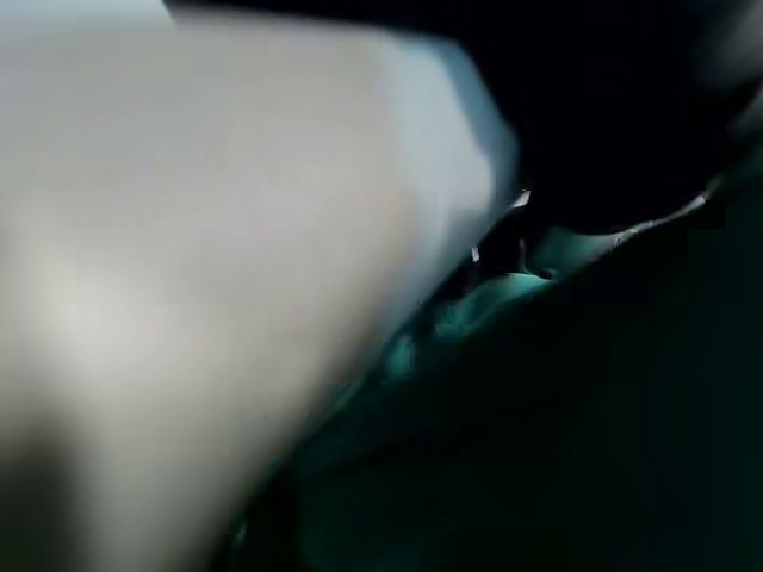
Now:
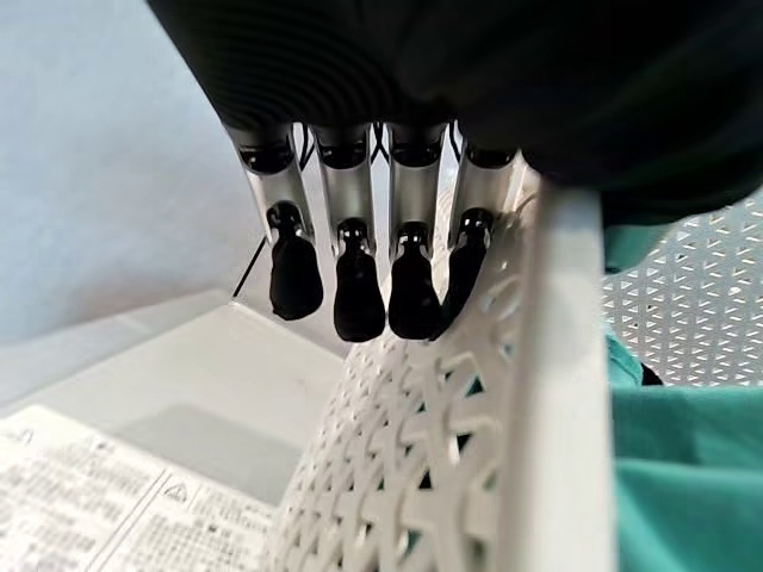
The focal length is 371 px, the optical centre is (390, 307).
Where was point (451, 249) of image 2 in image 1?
moved
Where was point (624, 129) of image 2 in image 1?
on the gripper
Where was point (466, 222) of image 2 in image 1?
moved
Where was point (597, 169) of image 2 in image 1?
on the gripper
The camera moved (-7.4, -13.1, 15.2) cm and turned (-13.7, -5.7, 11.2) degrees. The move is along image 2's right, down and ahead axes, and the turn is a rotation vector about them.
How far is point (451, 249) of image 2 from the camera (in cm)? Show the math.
Match in image 1: it moved, so can't triangulate
Depth by eye ≈ 11.7 cm
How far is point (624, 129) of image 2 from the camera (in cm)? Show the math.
Match in image 1: it moves with the camera, so can't triangulate
Depth by eye ≈ 4.8 cm
